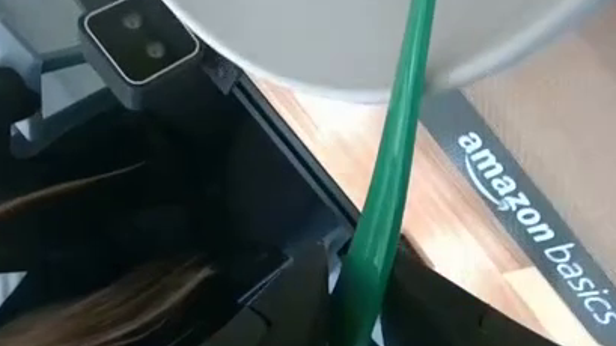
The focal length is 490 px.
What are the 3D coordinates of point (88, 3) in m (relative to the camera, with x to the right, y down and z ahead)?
(-0.113, -0.087, 0.251)

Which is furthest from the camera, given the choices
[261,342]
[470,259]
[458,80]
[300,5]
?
[470,259]

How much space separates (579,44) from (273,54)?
0.085m

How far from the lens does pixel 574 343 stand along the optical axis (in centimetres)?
20.2

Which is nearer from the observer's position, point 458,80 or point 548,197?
point 458,80

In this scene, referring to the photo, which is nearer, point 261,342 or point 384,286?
point 261,342

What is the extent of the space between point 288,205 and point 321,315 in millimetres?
229

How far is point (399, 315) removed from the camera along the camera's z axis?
8.8 cm

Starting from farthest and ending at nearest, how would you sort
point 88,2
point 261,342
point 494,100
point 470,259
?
point 88,2, point 470,259, point 494,100, point 261,342

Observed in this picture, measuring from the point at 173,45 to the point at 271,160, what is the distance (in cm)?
8.8

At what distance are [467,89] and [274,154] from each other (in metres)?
0.139

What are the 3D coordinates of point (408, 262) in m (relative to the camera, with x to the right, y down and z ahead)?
(0.019, 0.017, 0.094)

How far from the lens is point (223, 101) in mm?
291

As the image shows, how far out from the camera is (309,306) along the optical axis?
0.074 m

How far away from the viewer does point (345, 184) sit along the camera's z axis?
0.251m

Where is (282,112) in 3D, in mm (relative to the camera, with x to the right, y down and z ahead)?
(-13, -31, 252)

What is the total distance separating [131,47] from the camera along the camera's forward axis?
0.761 ft

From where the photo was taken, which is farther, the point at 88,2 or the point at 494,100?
the point at 88,2

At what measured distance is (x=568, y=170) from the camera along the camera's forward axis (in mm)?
160

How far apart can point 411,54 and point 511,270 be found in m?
0.149

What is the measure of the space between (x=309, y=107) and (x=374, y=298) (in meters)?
0.161

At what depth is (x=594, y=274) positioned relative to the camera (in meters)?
0.176

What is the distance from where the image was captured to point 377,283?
0.085m
